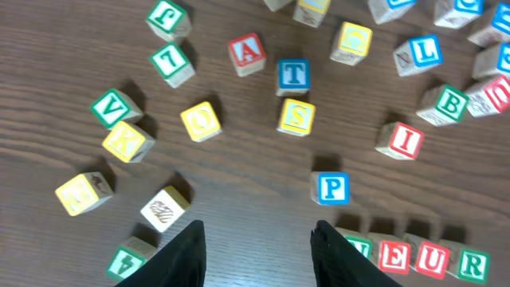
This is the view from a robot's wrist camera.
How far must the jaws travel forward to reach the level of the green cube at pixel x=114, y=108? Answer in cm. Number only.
16.6
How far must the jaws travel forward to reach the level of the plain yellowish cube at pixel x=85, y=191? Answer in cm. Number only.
12.6
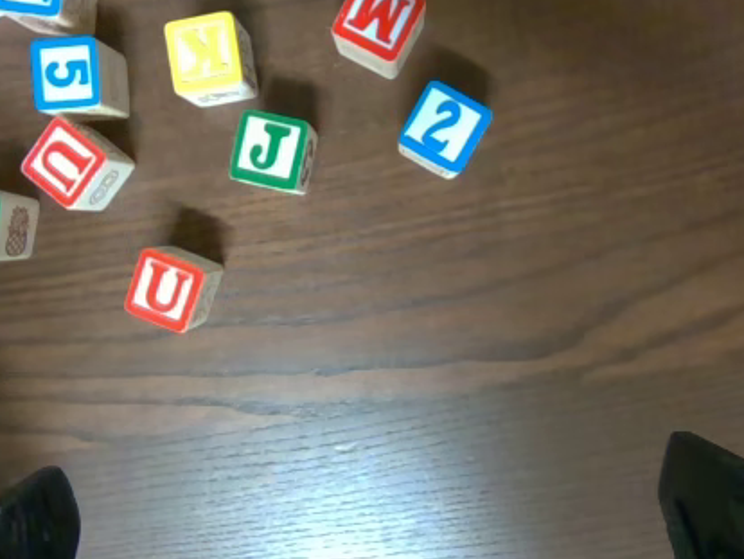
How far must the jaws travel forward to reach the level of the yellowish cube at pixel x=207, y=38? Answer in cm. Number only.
19.4
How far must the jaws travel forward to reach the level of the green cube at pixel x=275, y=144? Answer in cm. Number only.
17.7
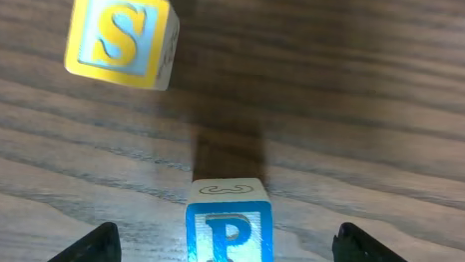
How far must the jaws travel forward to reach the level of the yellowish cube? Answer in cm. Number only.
3.7
